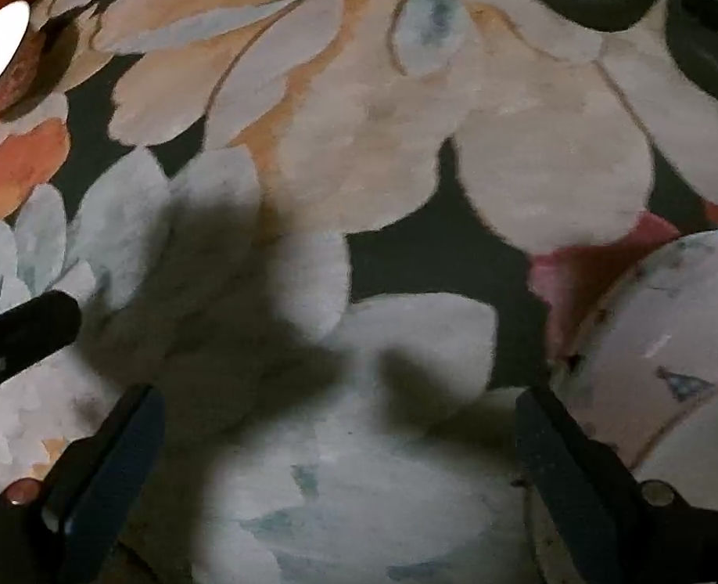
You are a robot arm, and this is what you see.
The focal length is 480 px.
Estimate the extra distance from the camera to the surface at x=120, y=29 compared with the surface at x=539, y=250.
[a] 8.9 centimeters [b] 4.2 centimeters
-> a
Depth reading at the surface at x=11, y=167?
[a] 30.2 centimeters [b] 301.6 centimeters [c] 140.1 centimeters [d] 65.1 centimeters
-> a
What depth does the camera see the surface at x=334, y=523 at?
[a] 7.8 centimeters [b] 12.9 centimeters [c] 21.2 centimeters [d] 34.9 centimeters
-> c
Range to the surface at x=32, y=143?
[a] 30.2 centimeters [b] 19.7 centimeters
-> a
Estimate the true distance between the surface at x=120, y=29 and the surface at x=334, y=523.
[a] 37.8 centimeters [b] 65.0 centimeters
-> a
what depth is the surface at x=582, y=163 at
[a] 48.9 centimeters [b] 22.2 centimeters [c] 33.0 centimeters [d] 72.5 centimeters
-> b
From this vantage point, how far off is the surface at x=343, y=104?
[a] 8.5 centimeters [b] 14.7 centimeters [c] 25.3 centimeters
-> c
